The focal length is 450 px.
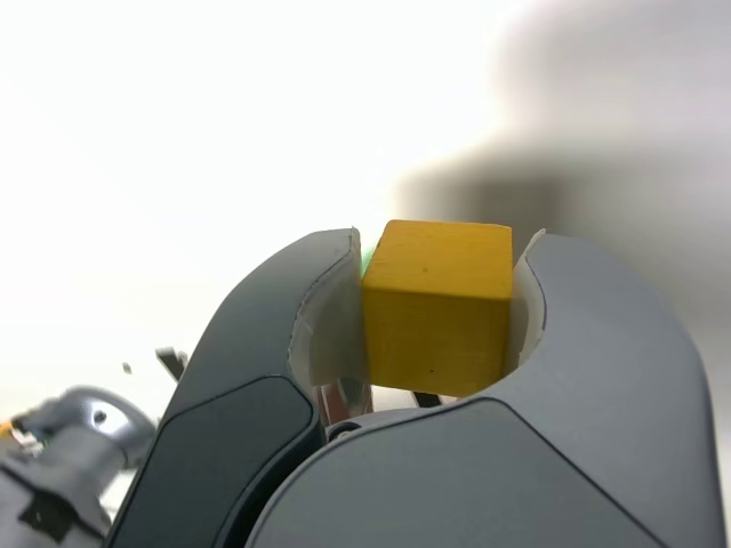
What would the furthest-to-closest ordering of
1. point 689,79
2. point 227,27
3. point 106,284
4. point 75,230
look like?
point 106,284 → point 75,230 → point 227,27 → point 689,79

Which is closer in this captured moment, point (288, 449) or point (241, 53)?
point (288, 449)

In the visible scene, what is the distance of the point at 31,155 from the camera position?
0.27 metres

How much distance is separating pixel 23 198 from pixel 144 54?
0.15m

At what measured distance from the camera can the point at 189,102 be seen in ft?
0.75

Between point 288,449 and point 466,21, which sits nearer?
point 288,449

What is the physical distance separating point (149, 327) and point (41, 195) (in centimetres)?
11.3

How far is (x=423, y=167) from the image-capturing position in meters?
0.22

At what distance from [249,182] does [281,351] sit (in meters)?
0.18

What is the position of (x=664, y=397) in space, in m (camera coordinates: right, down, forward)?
(0.041, 0.017, 0.061)

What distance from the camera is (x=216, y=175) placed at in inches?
9.81

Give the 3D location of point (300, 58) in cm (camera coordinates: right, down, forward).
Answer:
(-2.8, -10.0, 20.5)

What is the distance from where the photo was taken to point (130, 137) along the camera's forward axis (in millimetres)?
249

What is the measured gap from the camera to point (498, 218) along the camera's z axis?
0.22 m

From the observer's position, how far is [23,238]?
0.31 metres

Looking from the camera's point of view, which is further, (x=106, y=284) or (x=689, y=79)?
(x=106, y=284)

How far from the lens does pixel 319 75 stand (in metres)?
0.21

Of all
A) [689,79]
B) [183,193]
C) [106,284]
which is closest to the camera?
[689,79]

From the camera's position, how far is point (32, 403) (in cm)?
43.9

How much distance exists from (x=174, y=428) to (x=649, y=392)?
0.07 metres

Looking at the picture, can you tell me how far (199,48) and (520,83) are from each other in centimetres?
15.1

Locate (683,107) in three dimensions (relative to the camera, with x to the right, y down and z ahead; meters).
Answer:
(0.131, -0.068, 0.180)

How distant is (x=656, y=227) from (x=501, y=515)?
8.11 inches
